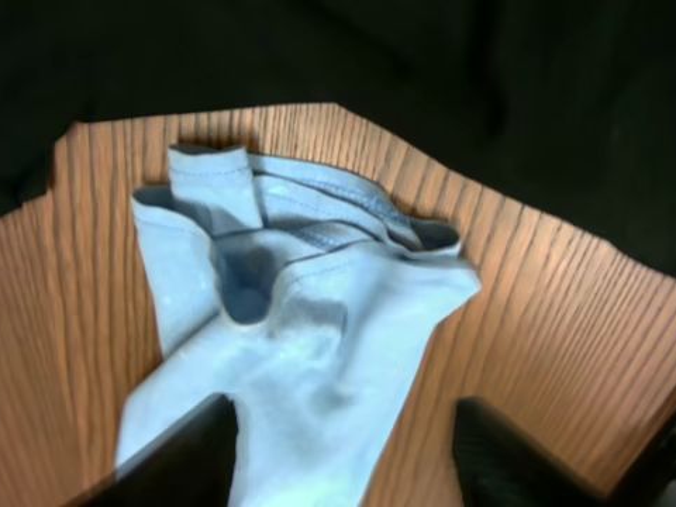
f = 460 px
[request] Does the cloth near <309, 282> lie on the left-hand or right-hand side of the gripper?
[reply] left
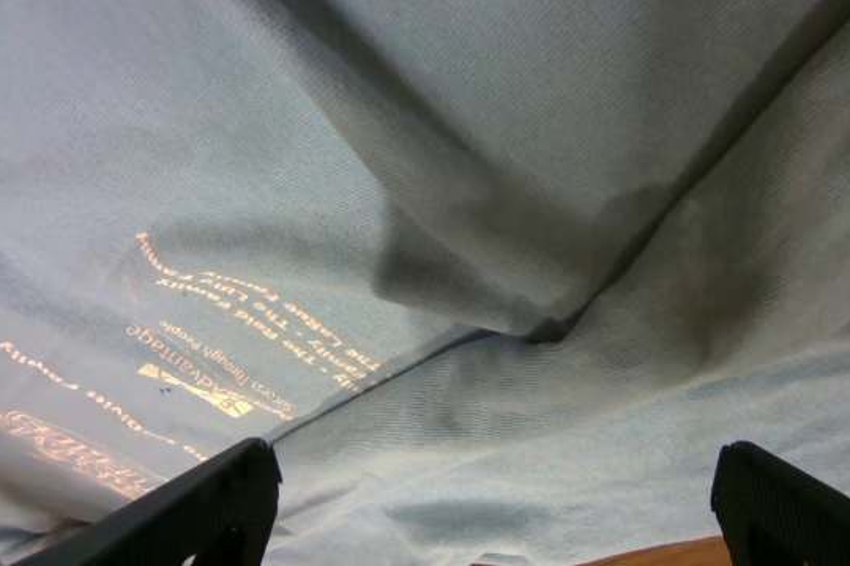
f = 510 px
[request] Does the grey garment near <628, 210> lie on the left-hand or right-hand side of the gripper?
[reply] right
